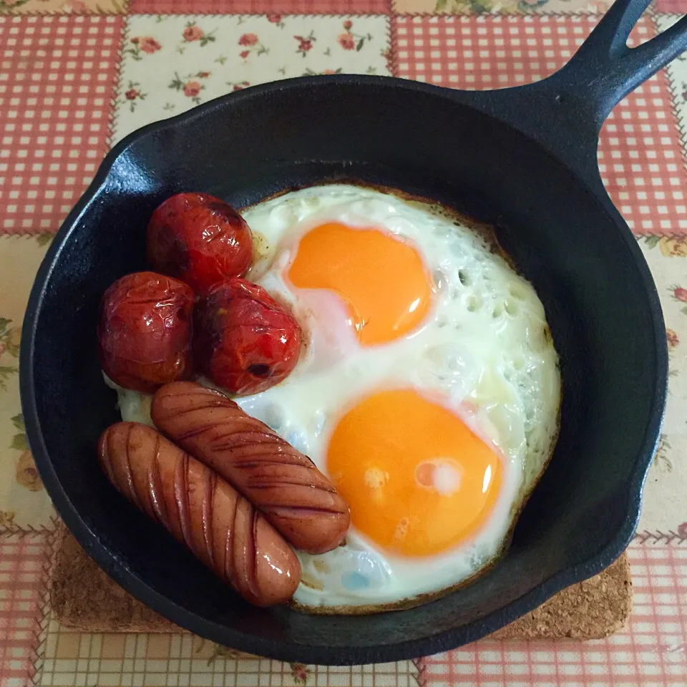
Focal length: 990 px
Input: Hey, which is nearer the camera, the fried egg at (404, 388) or the skillet rim at (330, 650)?
A. the fried egg
B. the skillet rim
Output: B
Input: Depth reading at the surface at (385, 268)?
A. 6.1 cm
B. 29.4 cm
C. 13.4 cm
D. 2.8 cm
Output: B
Input: Do you think the surface at (456, 50) or the roasted cherry tomato at (147, 330) is closer to the camera?
A. the surface at (456, 50)
B. the roasted cherry tomato at (147, 330)
Output: B
Input: What's the range from the camera to the grilled sausage at (200, 512)?
A. 113.6 cm
B. 53.3 cm
C. 25.0 cm
D. 11.7 cm
Output: C
Input: The surface at (172, 102) vs the surface at (377, 552): how much deeper into the scene is the first?
A. 12.8 cm
B. 18.1 cm
C. 9.0 cm
Output: C
Input: How far away from the viewer does the cork trivet at (128, 615) sit?
A. 28.0 cm
B. 19.2 cm
Output: A
Input: How long would a straight line from the grilled sausage at (200, 512) to the skillet rim at (330, 650) be?
A. 4.7 cm
B. 2.3 cm
C. 9.5 cm
D. 1.2 cm
Output: A
